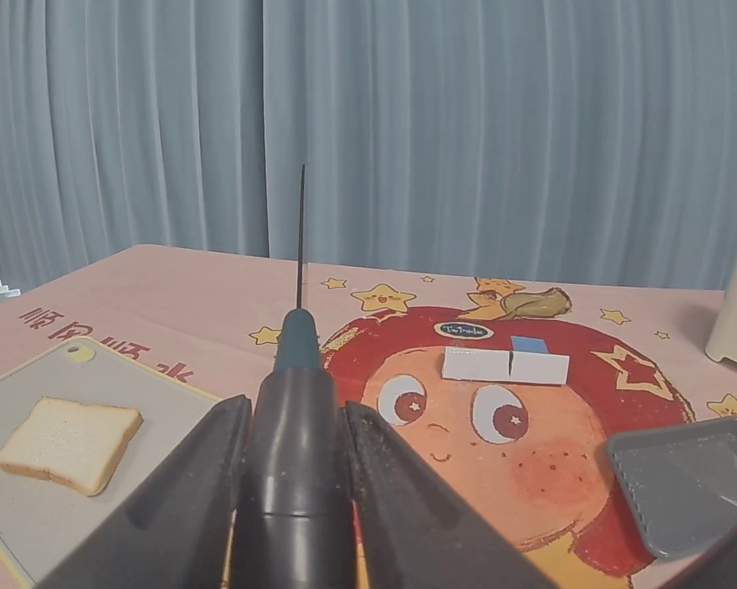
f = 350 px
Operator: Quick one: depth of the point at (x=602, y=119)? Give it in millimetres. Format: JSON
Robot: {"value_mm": 816}
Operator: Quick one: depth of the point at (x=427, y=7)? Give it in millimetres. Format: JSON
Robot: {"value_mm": 760}
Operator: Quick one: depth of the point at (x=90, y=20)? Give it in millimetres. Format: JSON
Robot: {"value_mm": 831}
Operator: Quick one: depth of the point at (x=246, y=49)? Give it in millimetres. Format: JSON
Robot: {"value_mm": 837}
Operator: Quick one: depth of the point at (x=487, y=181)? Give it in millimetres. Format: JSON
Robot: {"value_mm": 938}
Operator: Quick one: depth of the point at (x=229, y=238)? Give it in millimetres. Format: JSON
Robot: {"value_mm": 1145}
